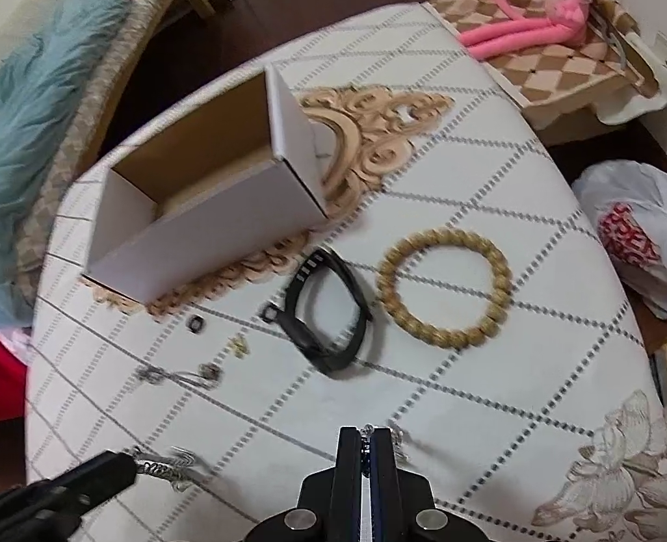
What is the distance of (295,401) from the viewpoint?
23.1cm

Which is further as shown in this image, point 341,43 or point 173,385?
point 341,43

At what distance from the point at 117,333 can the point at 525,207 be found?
344 mm

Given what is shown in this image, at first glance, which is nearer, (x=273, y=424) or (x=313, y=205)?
(x=273, y=424)

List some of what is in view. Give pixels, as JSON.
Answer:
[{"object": "thin silver chain", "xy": [398, 438]}]

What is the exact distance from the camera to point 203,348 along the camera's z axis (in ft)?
0.905

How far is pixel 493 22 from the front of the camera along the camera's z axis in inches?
25.82

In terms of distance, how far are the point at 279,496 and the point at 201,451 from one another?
0.068 meters

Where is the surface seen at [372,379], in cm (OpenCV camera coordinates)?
(2.2, 6.1, 21.9)

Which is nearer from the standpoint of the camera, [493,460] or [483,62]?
[493,460]

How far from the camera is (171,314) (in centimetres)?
30.5

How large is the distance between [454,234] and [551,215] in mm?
64

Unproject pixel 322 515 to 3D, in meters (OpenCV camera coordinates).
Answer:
(-0.003, 0.053, 0.076)

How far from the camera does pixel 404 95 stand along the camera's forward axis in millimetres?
315

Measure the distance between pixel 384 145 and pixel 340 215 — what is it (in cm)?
6.8

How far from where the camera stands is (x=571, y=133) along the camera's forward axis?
60.3 cm

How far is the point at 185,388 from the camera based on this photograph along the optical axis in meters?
0.268

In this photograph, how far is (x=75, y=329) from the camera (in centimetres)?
36.1
